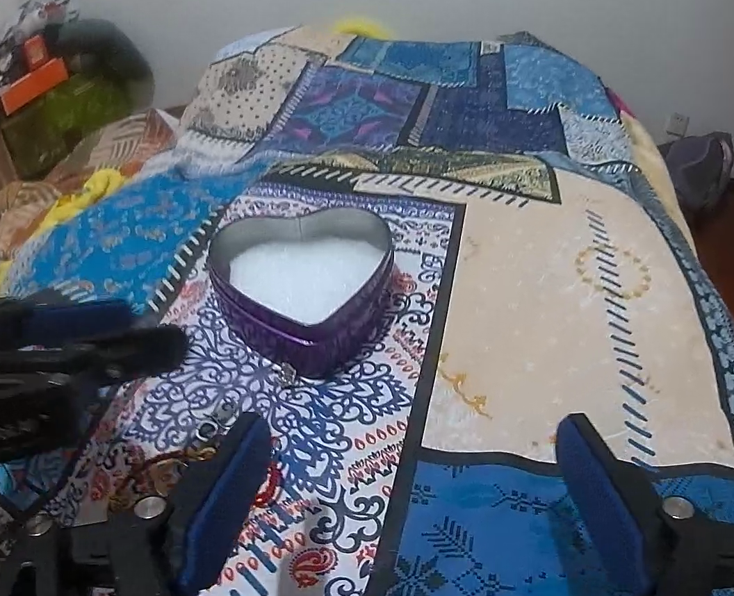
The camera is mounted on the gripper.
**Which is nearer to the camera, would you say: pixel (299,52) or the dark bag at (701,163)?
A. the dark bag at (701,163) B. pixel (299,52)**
B

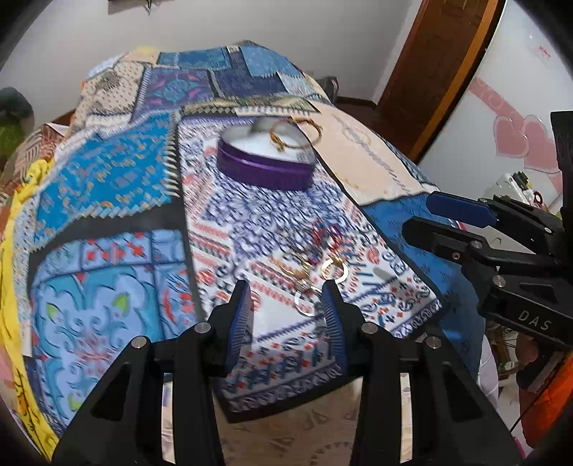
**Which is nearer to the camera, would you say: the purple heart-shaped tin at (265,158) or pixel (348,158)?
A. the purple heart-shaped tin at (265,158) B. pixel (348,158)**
A

